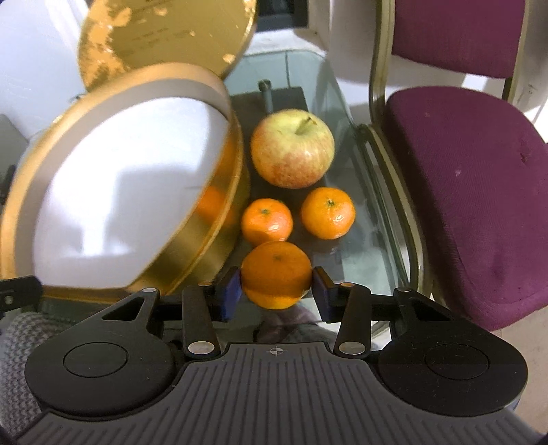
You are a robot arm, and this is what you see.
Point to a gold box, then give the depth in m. [192, 260], 0.186m
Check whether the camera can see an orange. Yes
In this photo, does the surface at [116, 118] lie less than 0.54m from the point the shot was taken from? Yes
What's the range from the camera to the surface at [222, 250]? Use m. Roughly 0.220m
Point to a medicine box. Not in frame
